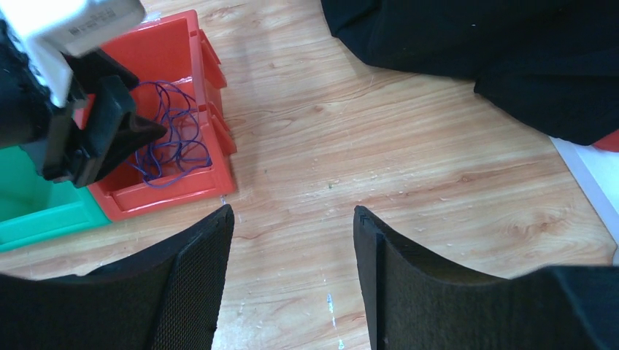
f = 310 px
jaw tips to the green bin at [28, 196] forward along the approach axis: 4.5 inches
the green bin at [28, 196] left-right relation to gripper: left
